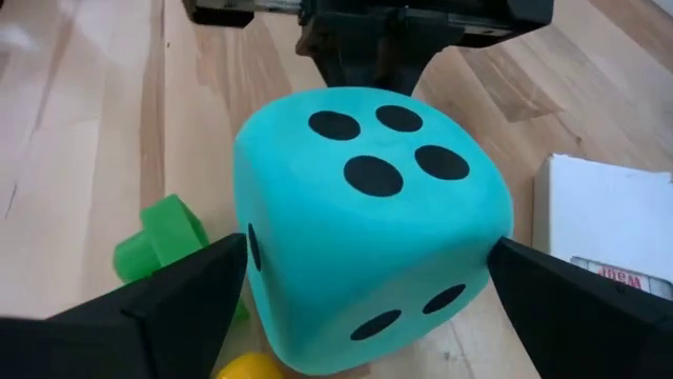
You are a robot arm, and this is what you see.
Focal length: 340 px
In this image, how far are the gripper's fingertips from the green brick seen at <158, 244> (meters)?
=> The straight-line distance between the gripper tips and the green brick seen at <158, 244> is 0.100 meters.
